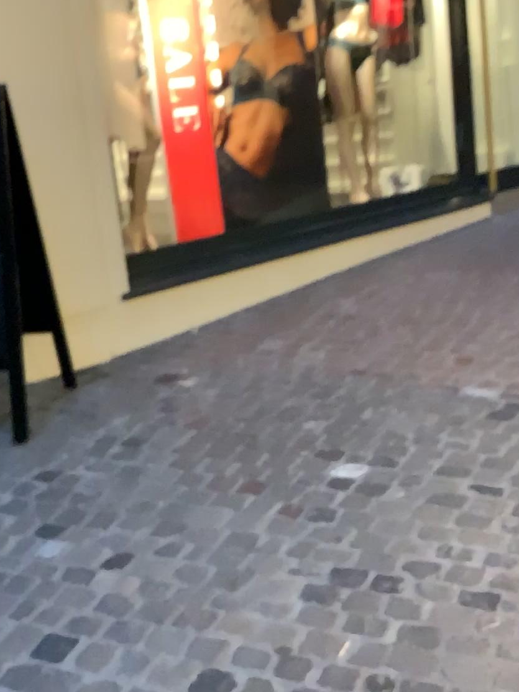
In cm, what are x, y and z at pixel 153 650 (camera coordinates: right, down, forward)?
(-23, 67, 221)

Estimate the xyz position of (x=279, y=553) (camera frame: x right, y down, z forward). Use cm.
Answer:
(5, 53, 257)

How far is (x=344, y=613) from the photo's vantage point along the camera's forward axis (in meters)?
2.29

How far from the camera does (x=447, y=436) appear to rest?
320 centimetres

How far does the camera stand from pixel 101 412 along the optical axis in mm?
3701

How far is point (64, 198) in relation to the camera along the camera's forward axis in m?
4.19

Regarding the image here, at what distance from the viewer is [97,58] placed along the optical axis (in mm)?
4318

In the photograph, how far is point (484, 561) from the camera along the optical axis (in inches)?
96.3

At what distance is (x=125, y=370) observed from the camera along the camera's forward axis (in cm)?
421

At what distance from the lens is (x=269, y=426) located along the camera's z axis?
341 cm

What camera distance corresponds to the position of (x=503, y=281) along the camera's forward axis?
4867mm

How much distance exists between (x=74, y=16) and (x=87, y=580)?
256 cm

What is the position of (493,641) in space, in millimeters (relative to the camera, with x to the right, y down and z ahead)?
(486, 614, 2139)
